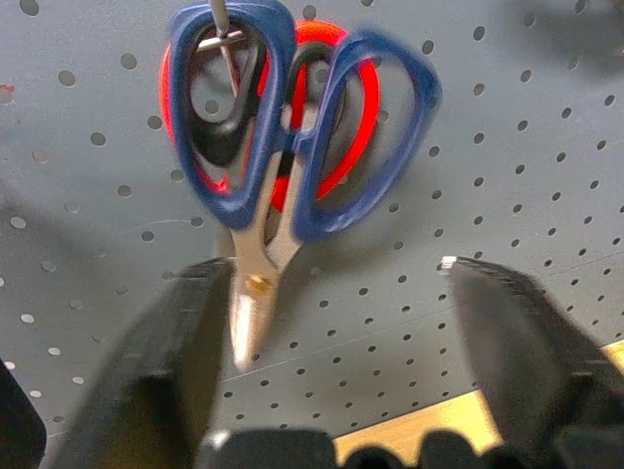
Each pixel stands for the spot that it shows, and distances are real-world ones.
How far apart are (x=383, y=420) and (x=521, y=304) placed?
254mm

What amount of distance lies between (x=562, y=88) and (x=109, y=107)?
0.21m

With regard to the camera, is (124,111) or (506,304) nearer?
(506,304)

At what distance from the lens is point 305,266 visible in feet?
0.69

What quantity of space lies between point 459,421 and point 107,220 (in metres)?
0.27

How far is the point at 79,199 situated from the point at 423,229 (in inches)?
6.68

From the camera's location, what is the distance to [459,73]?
0.18 metres

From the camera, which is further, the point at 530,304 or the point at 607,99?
the point at 607,99

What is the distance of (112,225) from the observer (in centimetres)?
17.9

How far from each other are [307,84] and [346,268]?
10.1 cm

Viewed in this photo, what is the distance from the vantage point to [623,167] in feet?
0.73

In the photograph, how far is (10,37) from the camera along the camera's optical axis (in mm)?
141

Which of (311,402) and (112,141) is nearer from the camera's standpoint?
(112,141)

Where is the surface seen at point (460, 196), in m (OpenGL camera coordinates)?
(0.079, 0.020, -0.210)

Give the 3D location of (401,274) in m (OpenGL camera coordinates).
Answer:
(0.052, -0.023, -0.228)

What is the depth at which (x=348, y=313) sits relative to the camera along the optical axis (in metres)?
0.23

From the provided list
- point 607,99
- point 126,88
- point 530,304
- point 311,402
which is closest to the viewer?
point 530,304

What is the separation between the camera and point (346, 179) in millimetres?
189

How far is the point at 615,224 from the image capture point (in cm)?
24.5

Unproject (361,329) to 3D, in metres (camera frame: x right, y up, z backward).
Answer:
(0.031, -0.059, -0.244)

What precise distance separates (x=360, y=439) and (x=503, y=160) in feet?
0.72

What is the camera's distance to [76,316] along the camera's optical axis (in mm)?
199

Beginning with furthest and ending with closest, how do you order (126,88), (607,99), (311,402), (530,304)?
(311,402) > (607,99) > (126,88) > (530,304)
